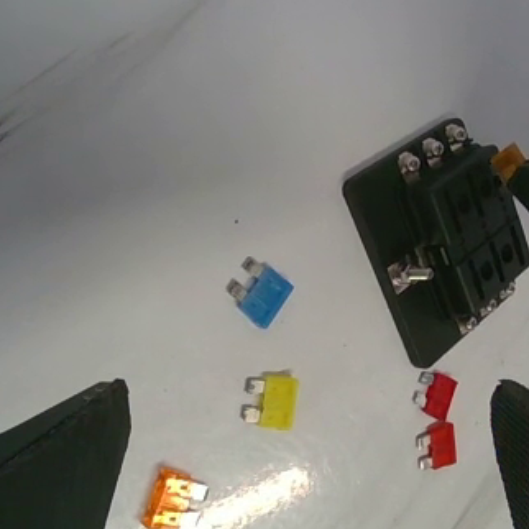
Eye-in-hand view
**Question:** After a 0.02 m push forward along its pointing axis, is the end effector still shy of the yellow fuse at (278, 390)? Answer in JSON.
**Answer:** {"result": true}

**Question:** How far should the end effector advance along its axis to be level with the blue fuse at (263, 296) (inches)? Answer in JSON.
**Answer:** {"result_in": 2.6}

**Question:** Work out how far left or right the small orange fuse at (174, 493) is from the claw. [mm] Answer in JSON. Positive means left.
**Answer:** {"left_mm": 37}

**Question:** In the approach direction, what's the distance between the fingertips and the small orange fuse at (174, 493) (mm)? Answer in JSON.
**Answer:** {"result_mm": 6}

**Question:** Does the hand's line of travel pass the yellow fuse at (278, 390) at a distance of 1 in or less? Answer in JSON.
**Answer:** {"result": false}

